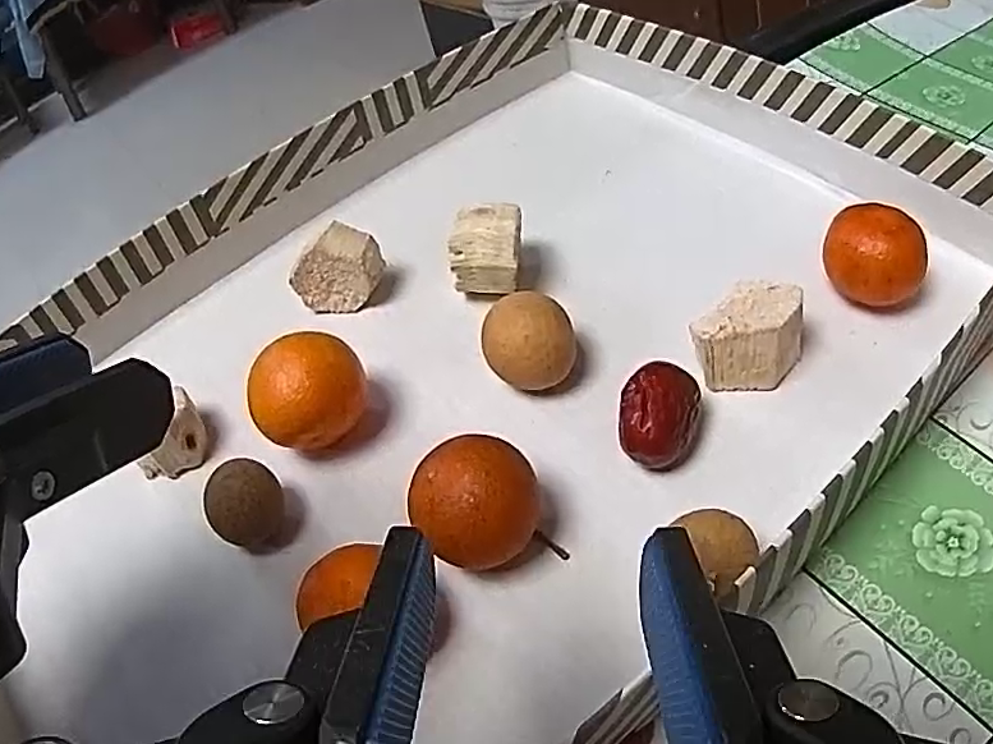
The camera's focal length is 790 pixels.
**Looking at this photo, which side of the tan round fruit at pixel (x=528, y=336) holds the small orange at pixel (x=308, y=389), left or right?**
left

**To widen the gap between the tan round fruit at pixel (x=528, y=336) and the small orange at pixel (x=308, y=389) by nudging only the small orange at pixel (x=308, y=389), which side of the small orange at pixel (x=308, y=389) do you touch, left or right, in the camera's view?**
right

